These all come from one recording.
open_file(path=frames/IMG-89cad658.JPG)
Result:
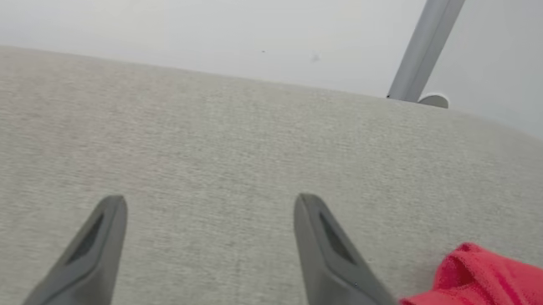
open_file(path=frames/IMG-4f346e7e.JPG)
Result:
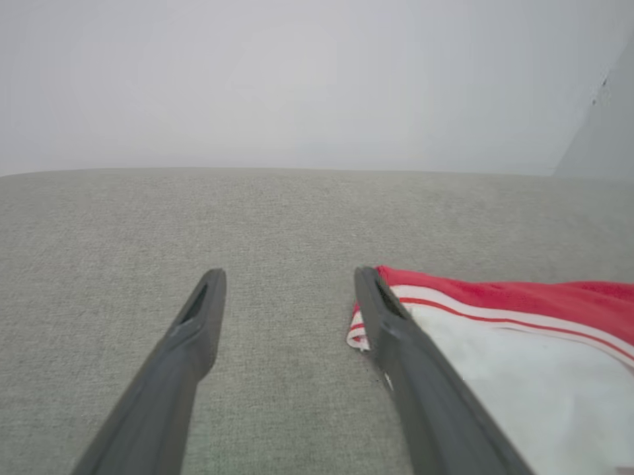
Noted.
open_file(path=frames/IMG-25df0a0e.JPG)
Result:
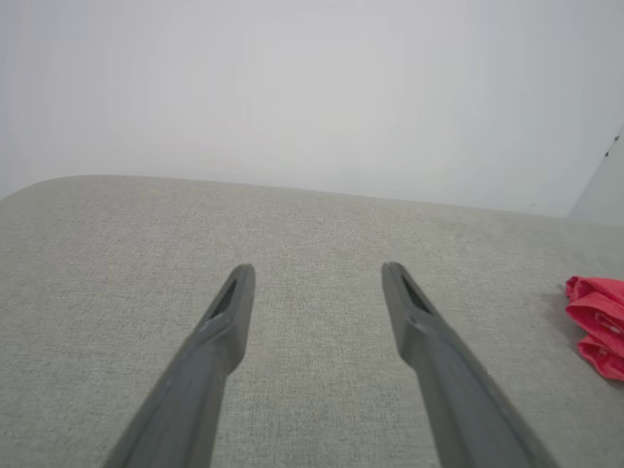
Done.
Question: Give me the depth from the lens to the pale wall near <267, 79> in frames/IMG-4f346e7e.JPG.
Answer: 493 millimetres

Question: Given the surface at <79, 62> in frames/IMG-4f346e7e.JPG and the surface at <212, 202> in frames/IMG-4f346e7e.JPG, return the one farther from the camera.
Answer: The surface at <79, 62> in frames/IMG-4f346e7e.JPG

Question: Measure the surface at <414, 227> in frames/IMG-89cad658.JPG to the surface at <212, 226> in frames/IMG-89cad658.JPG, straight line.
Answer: 115 millimetres

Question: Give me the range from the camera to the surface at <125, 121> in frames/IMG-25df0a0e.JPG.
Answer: 543 millimetres

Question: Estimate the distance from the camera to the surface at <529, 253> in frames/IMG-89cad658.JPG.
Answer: 257 millimetres

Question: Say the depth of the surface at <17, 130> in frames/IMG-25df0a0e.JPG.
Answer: 533 millimetres

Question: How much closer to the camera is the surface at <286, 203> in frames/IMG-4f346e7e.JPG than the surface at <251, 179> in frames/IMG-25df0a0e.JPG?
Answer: 290 millimetres

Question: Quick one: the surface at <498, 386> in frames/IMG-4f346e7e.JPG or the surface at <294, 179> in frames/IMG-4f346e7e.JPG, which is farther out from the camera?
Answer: The surface at <294, 179> in frames/IMG-4f346e7e.JPG

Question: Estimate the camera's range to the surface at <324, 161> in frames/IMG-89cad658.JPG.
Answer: 279 millimetres

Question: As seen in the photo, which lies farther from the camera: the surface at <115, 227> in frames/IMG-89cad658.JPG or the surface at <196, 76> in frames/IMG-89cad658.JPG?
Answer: The surface at <196, 76> in frames/IMG-89cad658.JPG

